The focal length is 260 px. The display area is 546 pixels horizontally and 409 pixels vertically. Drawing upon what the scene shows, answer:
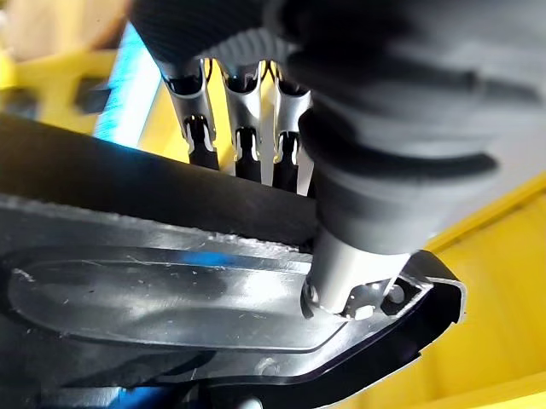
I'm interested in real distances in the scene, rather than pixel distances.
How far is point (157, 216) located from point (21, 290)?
0.260 ft

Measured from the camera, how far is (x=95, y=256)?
8.5 cm

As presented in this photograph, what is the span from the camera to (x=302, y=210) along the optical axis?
10.3 centimetres

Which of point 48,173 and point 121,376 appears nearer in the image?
point 48,173

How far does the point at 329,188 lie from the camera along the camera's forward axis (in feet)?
0.216

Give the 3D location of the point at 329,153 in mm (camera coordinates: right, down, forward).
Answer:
(12, -14, 62)

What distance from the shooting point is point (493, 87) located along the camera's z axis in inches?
1.77

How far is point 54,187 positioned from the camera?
67mm

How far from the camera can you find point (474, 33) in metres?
0.039

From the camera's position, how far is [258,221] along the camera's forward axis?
0.090 m

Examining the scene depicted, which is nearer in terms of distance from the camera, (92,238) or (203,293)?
(92,238)

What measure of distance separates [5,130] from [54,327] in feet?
0.293

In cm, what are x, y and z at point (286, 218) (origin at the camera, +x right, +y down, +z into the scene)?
(0.2, 0.3, 9.7)

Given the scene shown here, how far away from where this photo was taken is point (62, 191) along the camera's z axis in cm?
6.7

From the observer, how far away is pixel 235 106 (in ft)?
0.489

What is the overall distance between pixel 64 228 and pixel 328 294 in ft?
0.270

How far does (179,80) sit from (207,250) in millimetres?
82

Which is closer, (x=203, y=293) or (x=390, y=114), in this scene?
(x=390, y=114)

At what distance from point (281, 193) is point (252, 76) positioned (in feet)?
0.214

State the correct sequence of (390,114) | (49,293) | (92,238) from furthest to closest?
(49,293)
(92,238)
(390,114)

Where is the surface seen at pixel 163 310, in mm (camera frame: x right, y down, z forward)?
(-60, 51, 131)

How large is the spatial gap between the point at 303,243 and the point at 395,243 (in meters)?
0.033

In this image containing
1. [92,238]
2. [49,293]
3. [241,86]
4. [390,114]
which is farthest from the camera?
[241,86]
